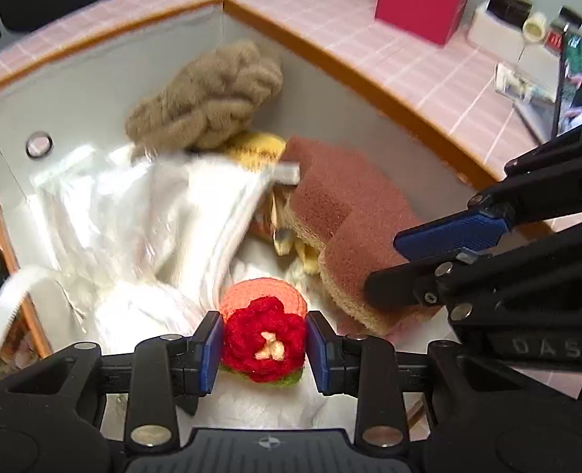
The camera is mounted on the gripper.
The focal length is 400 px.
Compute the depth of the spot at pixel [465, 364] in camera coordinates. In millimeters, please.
I'd say 90 millimeters.
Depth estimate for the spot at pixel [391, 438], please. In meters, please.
Approximately 0.061 meters.
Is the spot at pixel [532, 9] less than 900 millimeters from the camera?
yes
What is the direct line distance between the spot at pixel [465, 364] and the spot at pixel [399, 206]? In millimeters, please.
Roughly 143 millimeters in a straight line.
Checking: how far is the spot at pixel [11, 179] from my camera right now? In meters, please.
Depth: 0.252 meters.
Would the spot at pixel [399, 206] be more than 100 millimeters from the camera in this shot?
yes
